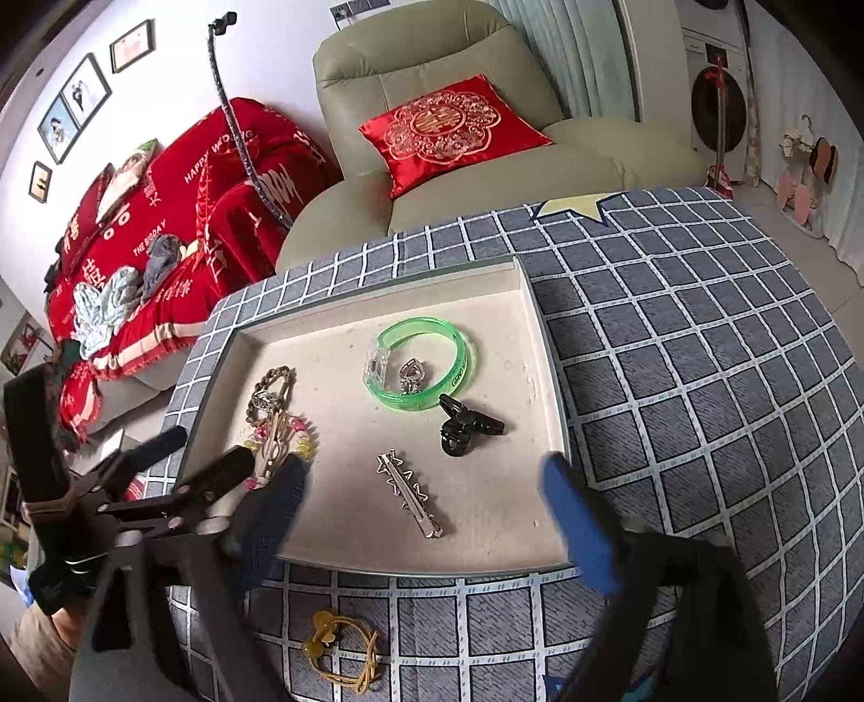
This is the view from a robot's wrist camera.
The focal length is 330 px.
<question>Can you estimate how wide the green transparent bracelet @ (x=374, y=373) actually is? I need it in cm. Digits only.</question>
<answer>7.4</answer>
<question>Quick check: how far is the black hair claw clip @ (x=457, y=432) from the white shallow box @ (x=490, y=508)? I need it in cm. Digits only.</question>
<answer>4.8</answer>
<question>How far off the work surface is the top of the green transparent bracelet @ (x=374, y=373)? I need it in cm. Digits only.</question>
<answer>1.8</answer>
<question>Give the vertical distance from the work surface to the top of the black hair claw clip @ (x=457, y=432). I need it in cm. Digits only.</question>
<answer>2.0</answer>
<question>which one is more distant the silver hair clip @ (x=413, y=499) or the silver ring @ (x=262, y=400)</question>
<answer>silver ring</answer>
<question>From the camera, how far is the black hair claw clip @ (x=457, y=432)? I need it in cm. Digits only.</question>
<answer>19.0</answer>
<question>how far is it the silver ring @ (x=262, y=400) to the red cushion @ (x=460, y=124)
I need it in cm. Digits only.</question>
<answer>77.4</answer>
